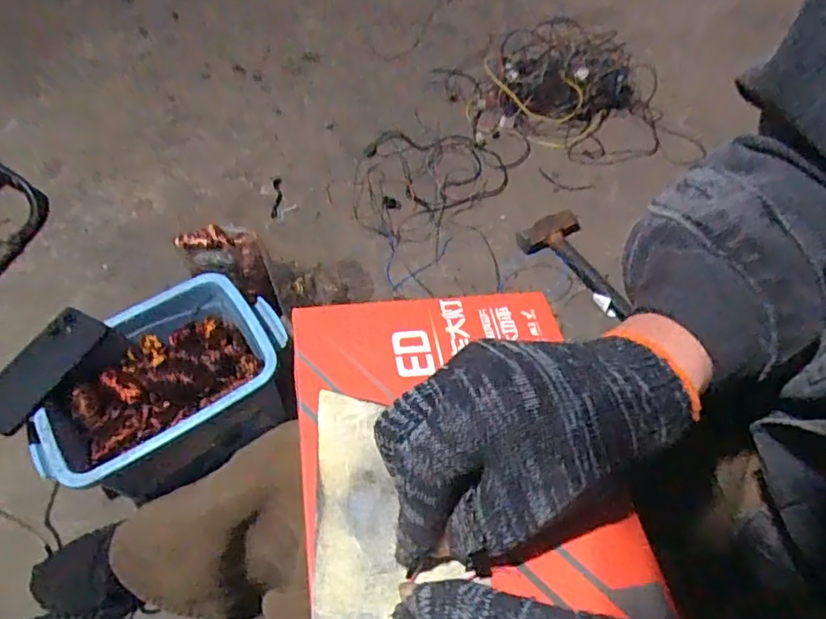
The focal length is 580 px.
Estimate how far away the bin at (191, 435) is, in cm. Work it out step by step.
Endpoints: (31, 461), (287, 333)
True span ≈ 36.7 cm
Span in the image = sqrt((287 - 31)^2 + (461 - 333)^2) = 286 px
Distance from the camera = focal length * true span / span in the image = 580 * 36.7 / 286 = 74.4 cm
